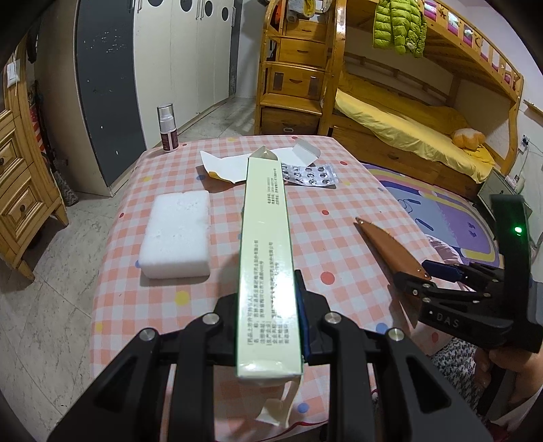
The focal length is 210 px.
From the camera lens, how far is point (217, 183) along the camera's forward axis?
29.1cm

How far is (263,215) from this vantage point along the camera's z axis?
0.107 m

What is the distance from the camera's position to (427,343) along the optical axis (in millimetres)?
146

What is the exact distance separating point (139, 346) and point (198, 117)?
1950mm

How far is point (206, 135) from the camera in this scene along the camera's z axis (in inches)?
55.25

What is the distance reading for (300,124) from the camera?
51.98 inches

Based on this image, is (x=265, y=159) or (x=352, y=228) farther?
(x=352, y=228)

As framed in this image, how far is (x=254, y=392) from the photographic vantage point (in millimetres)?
123

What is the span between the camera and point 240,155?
35.0cm

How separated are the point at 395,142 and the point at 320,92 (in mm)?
671

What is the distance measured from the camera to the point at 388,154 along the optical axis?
1.208m

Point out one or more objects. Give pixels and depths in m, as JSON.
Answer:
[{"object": "spray bottle", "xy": [167, 127], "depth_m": 0.324}, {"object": "sheath", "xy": [390, 248], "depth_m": 0.214}, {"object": "white foam block", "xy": [176, 238], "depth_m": 0.181}]

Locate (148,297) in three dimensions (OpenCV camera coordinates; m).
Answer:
(-0.116, 0.064, 0.166)

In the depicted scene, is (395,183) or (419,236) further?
(395,183)

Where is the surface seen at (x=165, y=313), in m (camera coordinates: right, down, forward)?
(-0.094, 0.074, 0.159)

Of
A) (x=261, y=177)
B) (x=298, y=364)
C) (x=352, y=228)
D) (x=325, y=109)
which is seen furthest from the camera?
(x=325, y=109)

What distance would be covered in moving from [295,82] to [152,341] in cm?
168.7

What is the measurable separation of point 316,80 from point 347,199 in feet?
4.747
